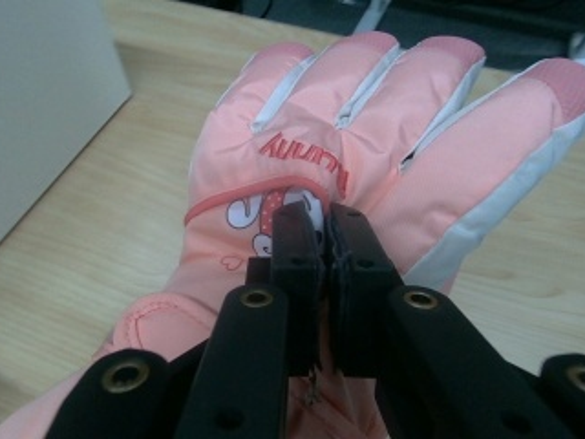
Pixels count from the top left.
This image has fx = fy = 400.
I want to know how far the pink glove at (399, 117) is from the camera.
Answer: 135 mm
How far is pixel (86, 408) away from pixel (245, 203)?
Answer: 85 mm
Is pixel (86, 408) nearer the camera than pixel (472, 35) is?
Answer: yes
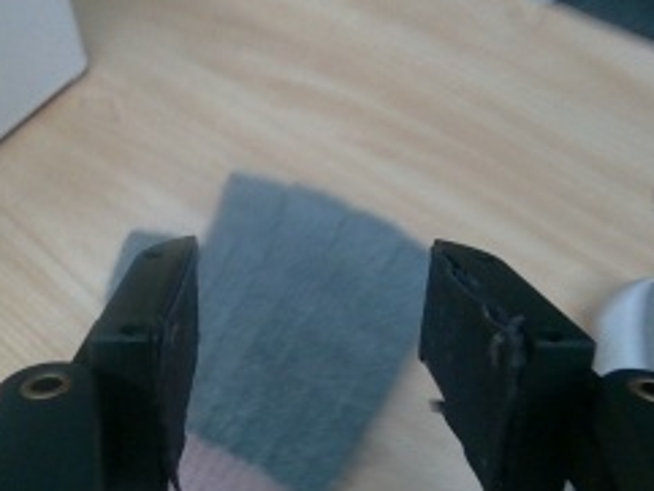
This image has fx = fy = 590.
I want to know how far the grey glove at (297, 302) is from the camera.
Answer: 203 mm
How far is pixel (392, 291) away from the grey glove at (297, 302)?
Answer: 34 mm
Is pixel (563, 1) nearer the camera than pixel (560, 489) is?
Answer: no
